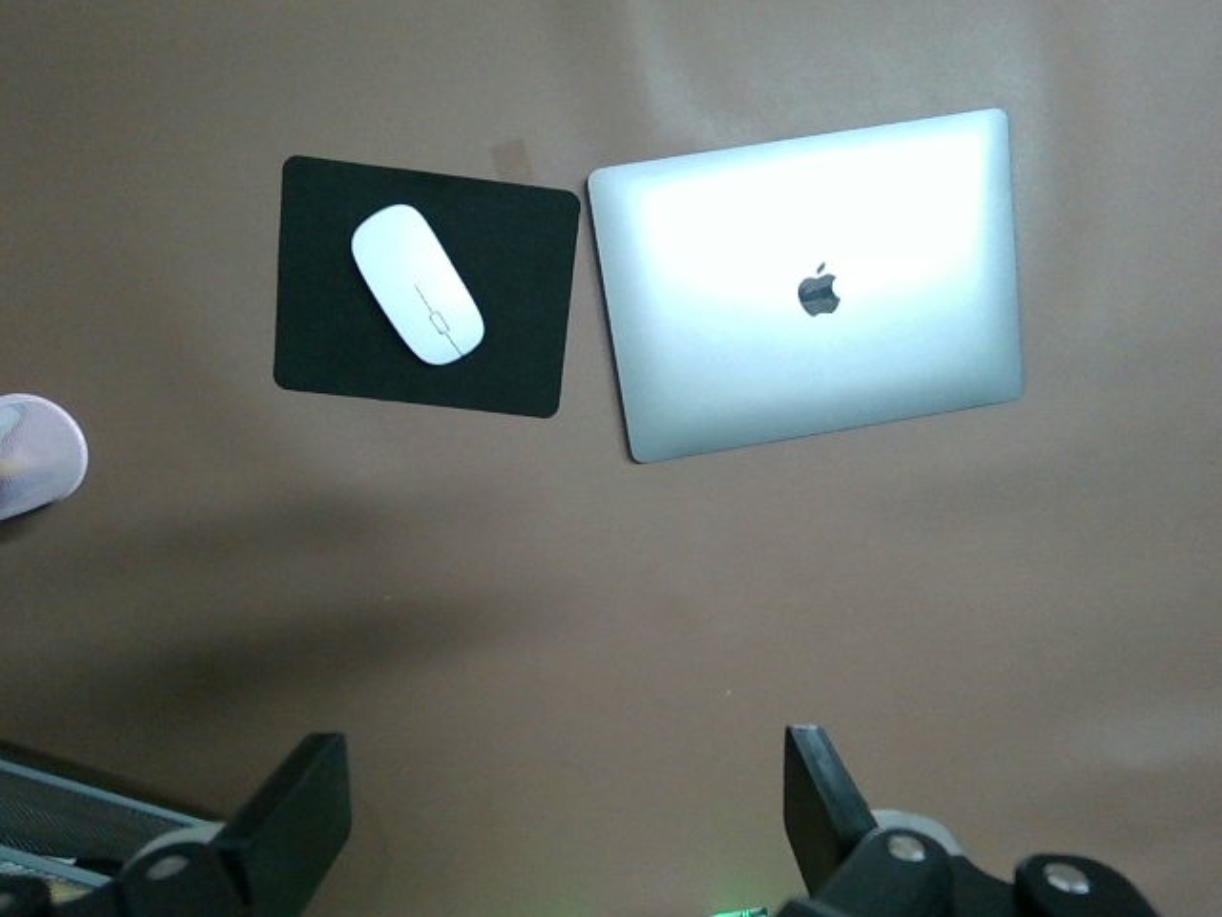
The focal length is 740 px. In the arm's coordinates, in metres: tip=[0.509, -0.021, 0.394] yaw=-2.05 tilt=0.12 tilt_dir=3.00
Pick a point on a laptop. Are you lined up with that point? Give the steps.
Laptop: at (812, 285)
Where the gripper would land: (581, 443)
Error right in the picture ≈ 0.170 m
Error up in the picture ≈ 0.112 m
Picture right, in the arm's axes = (cos(yaw), sin(yaw)) = (cos(-2.05), sin(-2.05)) = (-0.461, -0.887)
Picture up, in the arm's axes = (-sin(yaw), cos(yaw)) = (0.887, -0.461)
Move = error right × picture right + error up × picture up = 0.170 × (-0.461, -0.887) + 0.112 × (0.887, -0.461) = (0.021, -0.202) m
New position = tip + move = (0.509, -0.021) + (0.021, -0.202) = (0.530, -0.223) m
Length of the move = √(0.021² + (-0.202)²) = 0.203 m
Lined up (within 0.02 m)? 0.203 ≥ 0.02, so no
